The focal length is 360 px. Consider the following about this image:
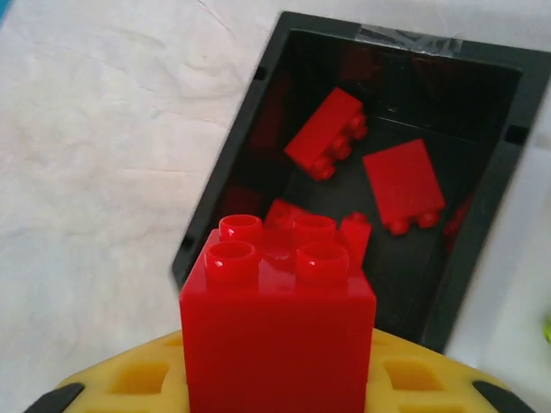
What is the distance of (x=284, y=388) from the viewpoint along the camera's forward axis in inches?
2.31

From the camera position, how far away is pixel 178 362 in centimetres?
6.9

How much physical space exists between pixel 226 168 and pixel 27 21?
0.357 meters

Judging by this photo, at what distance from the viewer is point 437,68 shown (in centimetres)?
15.6

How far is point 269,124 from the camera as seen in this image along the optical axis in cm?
18.7

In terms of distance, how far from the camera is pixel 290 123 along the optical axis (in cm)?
20.5

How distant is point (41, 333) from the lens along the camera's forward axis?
28.9 cm

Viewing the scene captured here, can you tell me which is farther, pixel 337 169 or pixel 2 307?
pixel 2 307

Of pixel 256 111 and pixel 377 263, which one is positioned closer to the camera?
pixel 256 111

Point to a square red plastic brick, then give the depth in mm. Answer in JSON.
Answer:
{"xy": [278, 326], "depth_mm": 55}

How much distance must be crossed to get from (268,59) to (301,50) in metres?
0.019

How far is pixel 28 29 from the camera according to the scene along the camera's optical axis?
0.366 m

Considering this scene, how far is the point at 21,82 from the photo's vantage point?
0.355 metres

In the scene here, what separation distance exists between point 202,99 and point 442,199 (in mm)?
191

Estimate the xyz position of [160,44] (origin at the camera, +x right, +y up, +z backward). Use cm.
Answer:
(-9.9, 14.0, -30.4)

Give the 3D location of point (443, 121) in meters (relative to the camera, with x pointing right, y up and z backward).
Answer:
(0.092, 0.047, -0.196)

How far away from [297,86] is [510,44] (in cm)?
13.4

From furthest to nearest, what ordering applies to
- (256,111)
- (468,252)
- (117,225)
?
(117,225), (256,111), (468,252)
